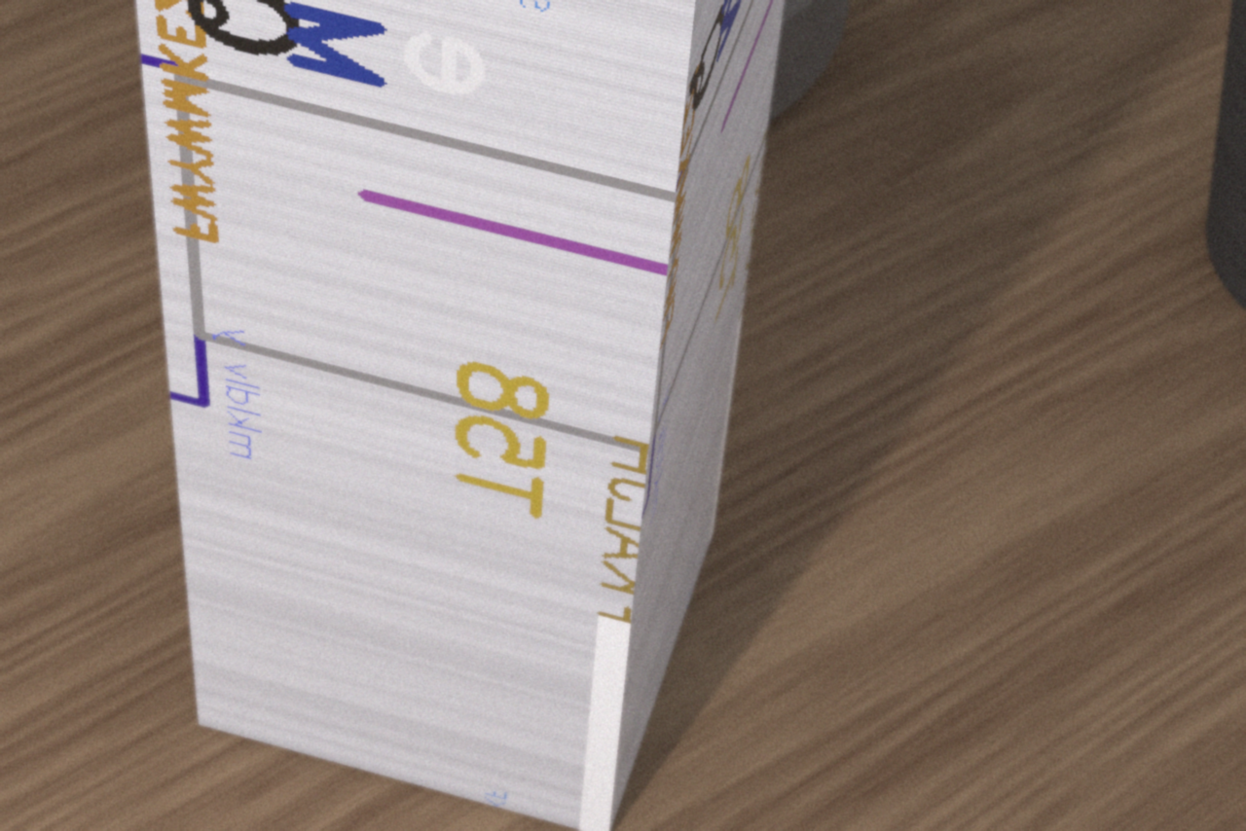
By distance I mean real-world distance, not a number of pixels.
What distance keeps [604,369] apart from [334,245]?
0.136 feet

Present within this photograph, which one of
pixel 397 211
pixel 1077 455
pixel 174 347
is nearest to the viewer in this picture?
pixel 397 211

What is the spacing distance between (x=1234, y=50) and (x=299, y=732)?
0.22 metres

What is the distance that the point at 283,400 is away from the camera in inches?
16.99

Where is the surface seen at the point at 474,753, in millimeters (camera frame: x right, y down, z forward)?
(-25, 57, 486)

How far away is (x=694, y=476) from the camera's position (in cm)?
48.4

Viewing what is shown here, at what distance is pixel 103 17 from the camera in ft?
2.04

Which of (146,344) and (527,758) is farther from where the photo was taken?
(146,344)

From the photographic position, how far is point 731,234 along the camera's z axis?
0.45 metres

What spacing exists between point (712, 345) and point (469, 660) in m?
0.06

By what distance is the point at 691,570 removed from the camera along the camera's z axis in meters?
0.52

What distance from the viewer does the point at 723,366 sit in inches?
19.13

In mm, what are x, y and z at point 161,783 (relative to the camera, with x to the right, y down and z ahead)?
(-79, 63, 496)

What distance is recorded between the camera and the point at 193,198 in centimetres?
40.5

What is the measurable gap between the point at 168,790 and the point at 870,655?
0.13 meters

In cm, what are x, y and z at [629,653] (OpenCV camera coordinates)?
(0.1, 3.8, 45.6)

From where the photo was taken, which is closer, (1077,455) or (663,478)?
(663,478)

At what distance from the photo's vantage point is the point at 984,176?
0.61 meters

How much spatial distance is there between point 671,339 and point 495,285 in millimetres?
27

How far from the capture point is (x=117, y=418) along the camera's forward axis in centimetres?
54.9

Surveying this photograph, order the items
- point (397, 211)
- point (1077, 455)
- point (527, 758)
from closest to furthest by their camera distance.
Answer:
point (397, 211) < point (527, 758) < point (1077, 455)

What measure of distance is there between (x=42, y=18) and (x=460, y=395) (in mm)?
241

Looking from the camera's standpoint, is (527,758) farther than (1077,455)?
No
